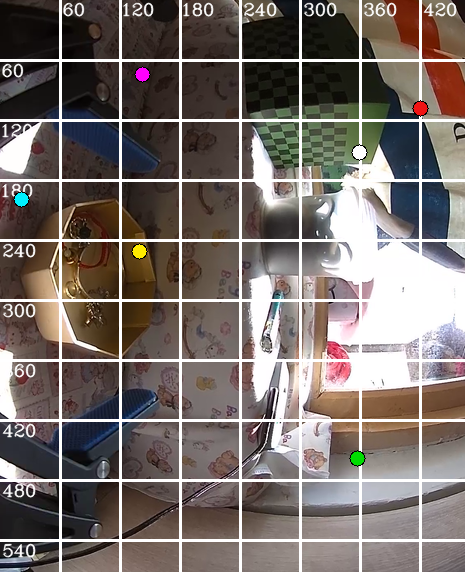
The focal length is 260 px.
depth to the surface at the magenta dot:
23.1 cm
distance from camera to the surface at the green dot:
26.9 cm
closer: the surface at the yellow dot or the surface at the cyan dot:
the surface at the cyan dot
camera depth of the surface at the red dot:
21.0 cm
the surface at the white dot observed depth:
24.1 cm
